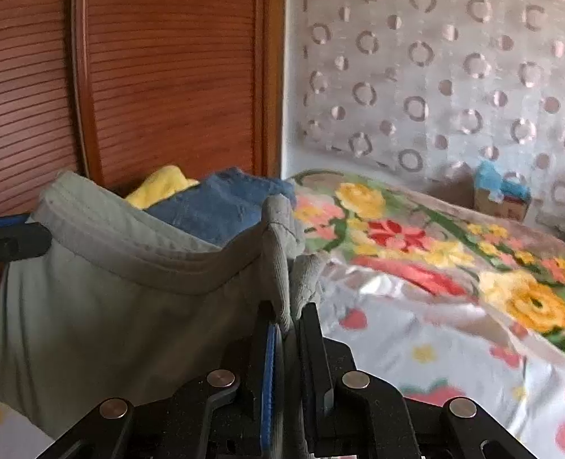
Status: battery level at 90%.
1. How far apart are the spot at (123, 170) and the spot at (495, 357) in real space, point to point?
approx. 0.913m
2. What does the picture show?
A black gripper is holding up a grey-green cloth over a bed with floral covers, with brown wooden slatted doors and a patterned curtain behind.
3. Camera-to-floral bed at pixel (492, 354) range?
approx. 0.329m
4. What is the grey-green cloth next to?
It is next to a folded dark blue cloth and a yellow cloth.
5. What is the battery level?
The battery level is 90%.
